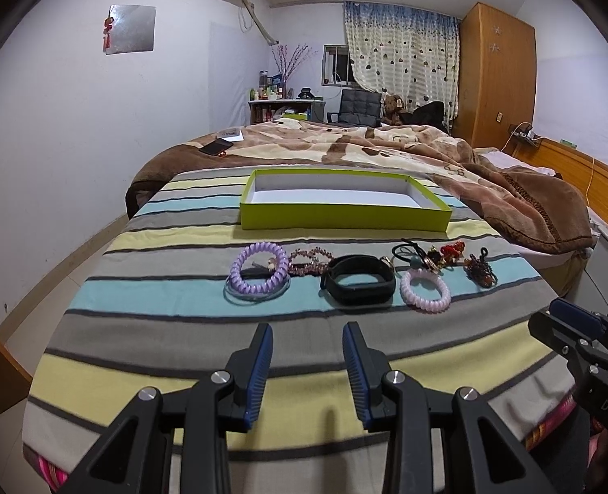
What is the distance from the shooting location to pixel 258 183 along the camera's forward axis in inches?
16.03

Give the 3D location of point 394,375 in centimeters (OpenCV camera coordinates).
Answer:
(3.1, 4.3, 7.3)

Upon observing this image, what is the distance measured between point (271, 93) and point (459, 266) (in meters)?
2.81

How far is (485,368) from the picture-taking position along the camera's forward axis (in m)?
0.13

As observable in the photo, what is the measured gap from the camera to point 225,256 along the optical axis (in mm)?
246

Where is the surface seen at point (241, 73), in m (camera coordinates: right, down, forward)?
(-0.638, -1.797, 2.059)

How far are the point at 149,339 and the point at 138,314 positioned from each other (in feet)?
0.11

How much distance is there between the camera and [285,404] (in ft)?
0.40

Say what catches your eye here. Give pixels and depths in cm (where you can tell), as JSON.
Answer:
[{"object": "striped blanket", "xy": [156, 307], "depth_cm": 18.1}, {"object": "purple coil bracelet", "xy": [259, 272]}, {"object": "black band", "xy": [359, 280]}, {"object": "small beaded chain", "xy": [310, 262]}, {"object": "shallow green box", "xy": [342, 217], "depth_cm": 29.4}, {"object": "pink coil bracelet", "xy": [425, 291]}]

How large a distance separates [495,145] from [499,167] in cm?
70.7

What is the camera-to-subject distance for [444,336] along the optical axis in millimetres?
162

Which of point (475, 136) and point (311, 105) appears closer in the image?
point (475, 136)

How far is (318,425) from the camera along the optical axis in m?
0.11

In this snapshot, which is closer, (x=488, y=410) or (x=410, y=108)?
(x=488, y=410)

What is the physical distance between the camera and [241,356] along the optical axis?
8.8 cm

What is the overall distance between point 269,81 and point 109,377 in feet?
10.25

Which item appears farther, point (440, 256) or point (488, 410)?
point (440, 256)

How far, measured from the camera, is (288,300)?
19.9cm
